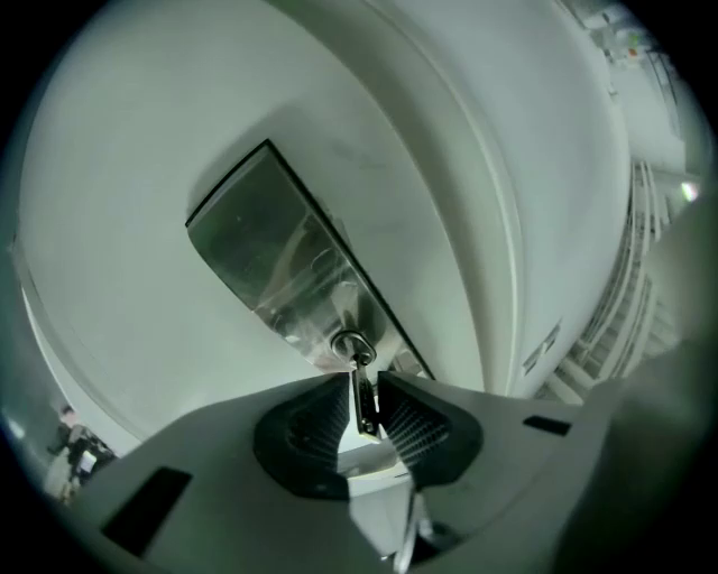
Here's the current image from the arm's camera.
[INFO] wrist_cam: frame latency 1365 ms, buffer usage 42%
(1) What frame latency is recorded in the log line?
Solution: The recorded frame latency is 1365 ms.
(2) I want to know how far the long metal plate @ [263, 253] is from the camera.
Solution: That's 3.1 in.
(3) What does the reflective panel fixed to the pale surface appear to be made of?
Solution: It appears to be made of polished metal.
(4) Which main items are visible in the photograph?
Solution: Gripper jaws, a key-like item, a shiny plate, a white surface
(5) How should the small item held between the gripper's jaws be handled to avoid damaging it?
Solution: It should be gripped firmly but kept straight, without being bent or forced sideways.
